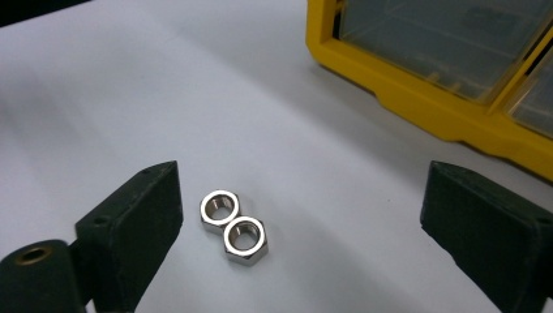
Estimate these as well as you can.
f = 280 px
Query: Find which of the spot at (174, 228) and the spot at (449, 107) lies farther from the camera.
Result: spot at (449, 107)
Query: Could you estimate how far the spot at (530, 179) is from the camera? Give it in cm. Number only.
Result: 16
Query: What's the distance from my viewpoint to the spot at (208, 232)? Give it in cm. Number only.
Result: 15
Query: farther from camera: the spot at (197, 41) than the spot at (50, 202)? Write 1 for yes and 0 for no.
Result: 1
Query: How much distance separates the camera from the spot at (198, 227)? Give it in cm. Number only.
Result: 15
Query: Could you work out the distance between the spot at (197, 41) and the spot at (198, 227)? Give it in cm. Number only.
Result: 20
